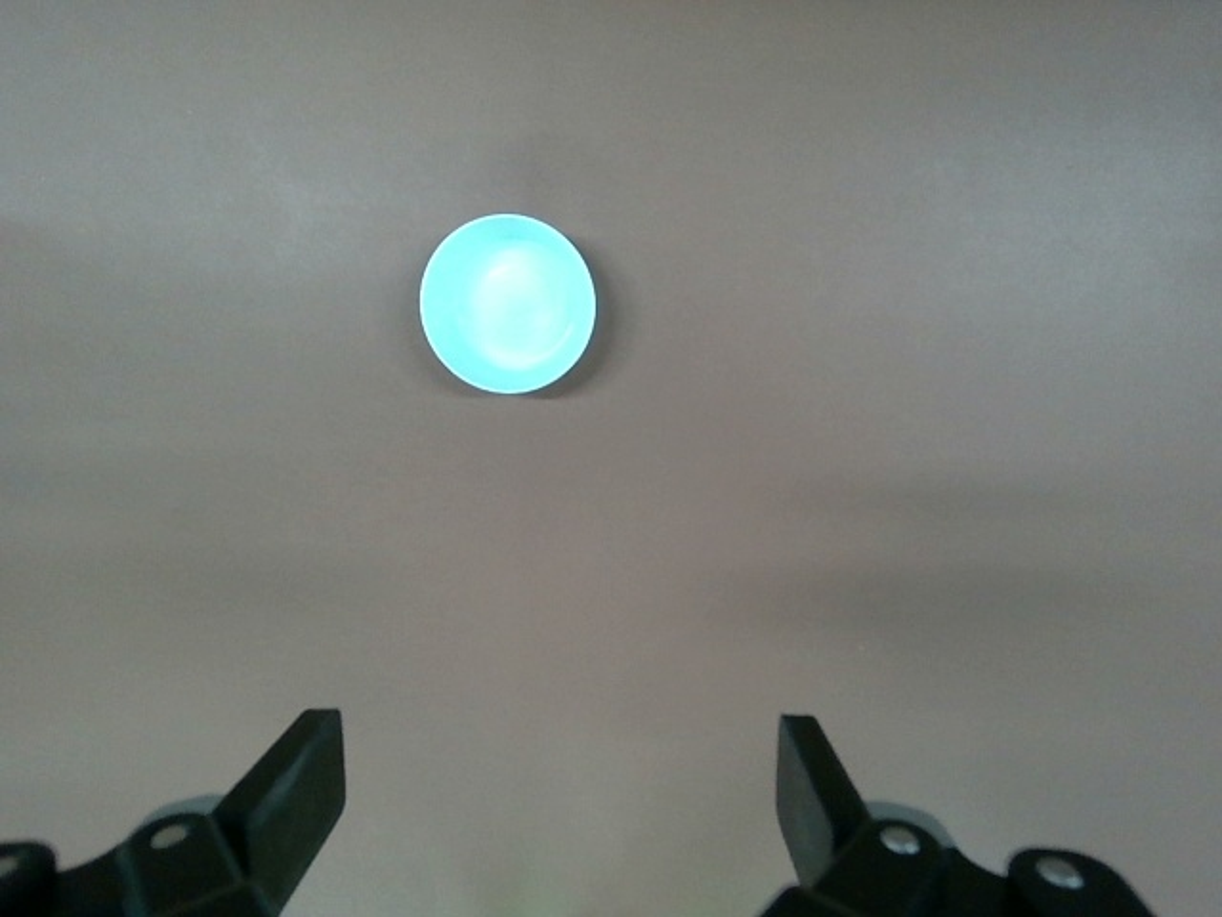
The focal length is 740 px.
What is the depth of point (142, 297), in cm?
54.6
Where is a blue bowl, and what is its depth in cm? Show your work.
Position in the image: (506, 287)
Edges: (507, 214), (507, 392)
Apparent size = 392 - 214 = 178 px
Physical size ~ 12.2 cm
Distance = focal length * physical size / apparent size = 740 * 12.2 / 178 = 50.7 cm
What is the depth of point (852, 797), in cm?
11.6
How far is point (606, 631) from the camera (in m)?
0.594
